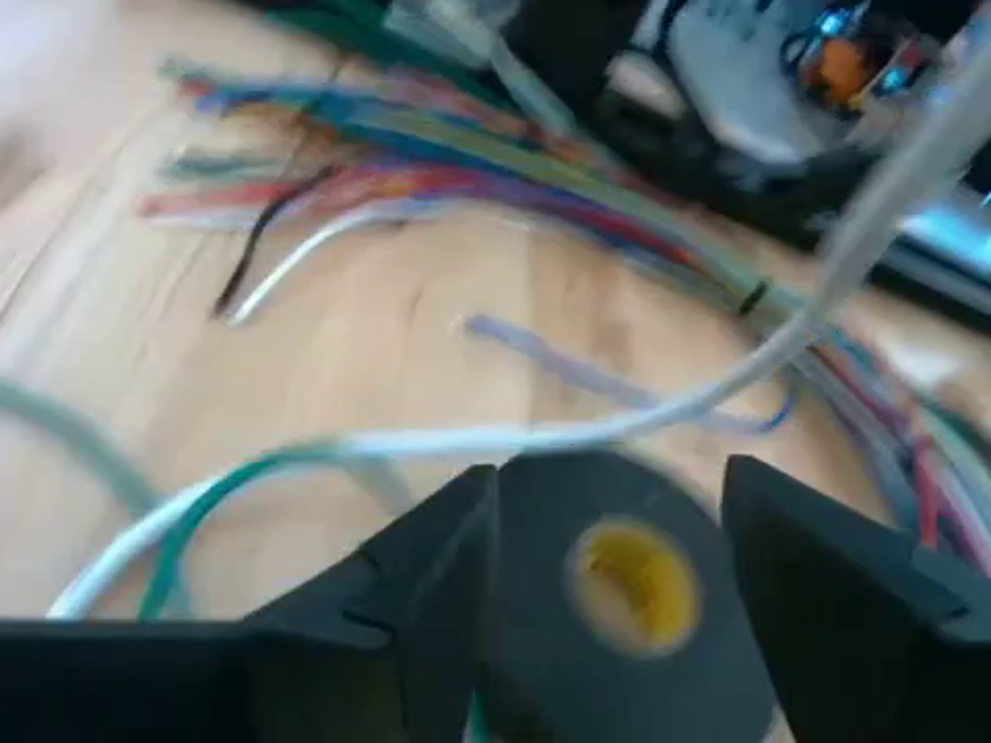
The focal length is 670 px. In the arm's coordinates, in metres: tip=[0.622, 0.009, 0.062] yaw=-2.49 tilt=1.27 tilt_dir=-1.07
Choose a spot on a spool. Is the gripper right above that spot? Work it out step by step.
Spool: pixel (620, 647)
Going straight down, the gripper lands at: (524, 601)
Gap right in the picture ~ 0.021 m
Gap up in the picture ~ -0.004 m
Picture right, in the arm's axes = (cos(yaw), sin(yaw)) = (cos(-2.49), sin(-2.49)) = (-0.795, -0.606)
Picture up, in the arm's axes = (-sin(yaw), cos(yaw)) = (0.606, -0.795)
Move = gap right * picture right + gap up * picture up = 0.021 * (-0.795, -0.606) + (-0.004) * (0.606, -0.795) = (-0.019, -0.010) m
Goal = tip + move = (0.622, 0.009) + (-0.019, -0.010) = (0.603, -0.001) m
Length of the move = sqrt((-0.019)**2 + (-0.010)**2) = 0.021 m
Lined up (within 0.02 m)? 0.021 >= 0.02, so no
